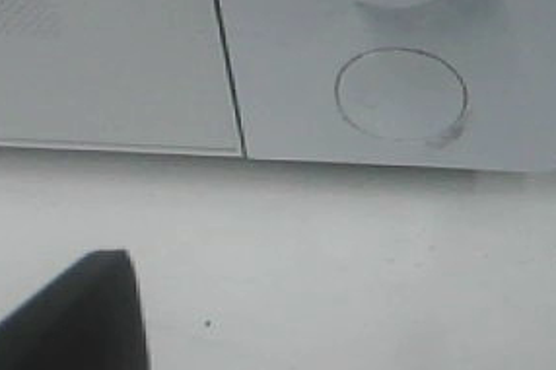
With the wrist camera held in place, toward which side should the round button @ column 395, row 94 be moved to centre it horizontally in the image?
Left.
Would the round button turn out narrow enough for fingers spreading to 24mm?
No.
